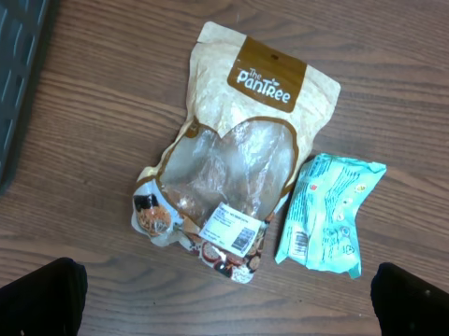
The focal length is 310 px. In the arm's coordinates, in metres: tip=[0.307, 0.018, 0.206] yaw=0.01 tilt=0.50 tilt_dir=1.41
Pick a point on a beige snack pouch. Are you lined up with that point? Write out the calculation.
Beige snack pouch: at (211, 194)
Going straight down, the gripper lands at: (206, 212)
Gap right in the picture ≈ 0.004 m
Gap up in the picture ≈ 0.017 m
Picture right, in the arm's axes = (cos(yaw), sin(yaw)) = (cos(0.01), sin(0.01)) = (1.000, 0.010)
Picture up, in the arm's axes = (-sin(yaw), cos(yaw)) = (-0.010, 1.000)
Move = gap right · picture right + gap up · picture up = 0.004 · (1.000, 0.010) + 0.017 · (-0.010, 1.000) = (0.004, 0.017) m
Target = tip + move = (0.307, 0.018) + (0.004, 0.017) = (0.311, 0.035) m
Distance to move = √(0.004² + 0.017²) = 0.017 m
Lined up (within 0.02 m)? 0.017 < 0.02, so yes
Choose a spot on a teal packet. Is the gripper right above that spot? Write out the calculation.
Teal packet: at (339, 180)
Going straight down, the gripper lands at: (206, 212)
Gap right in the picture ≈ 0.123 m
Gap up in the picture ≈ 0.031 m
Picture right, in the arm's axes = (cos(yaw), sin(yaw)) = (cos(0.01), sin(0.01)) = (1.000, 0.010)
Picture up, in the arm's axes = (-sin(yaw), cos(yaw)) = (-0.010, 1.000)
Move = gap right · picture right + gap up · picture up = 0.123 · (1.000, 0.010) + 0.031 · (-0.010, 1.000) = (0.123, 0.032) m
Target = tip + move = (0.307, 0.018) + (0.123, 0.032) = (0.430, 0.050) m
Distance to move = √(0.123² + 0.032²) = 0.127 m
Lined up (within 0.02 m)? 0.127 ≥ 0.02, so no
